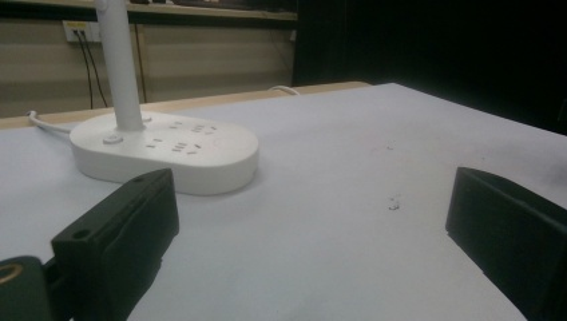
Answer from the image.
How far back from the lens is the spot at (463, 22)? About 958 millimetres.
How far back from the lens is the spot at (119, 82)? About 254 millimetres.
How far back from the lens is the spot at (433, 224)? About 251 millimetres.
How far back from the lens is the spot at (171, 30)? About 1349 millimetres.
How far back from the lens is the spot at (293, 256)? About 204 millimetres.
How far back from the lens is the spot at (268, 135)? About 373 millimetres.
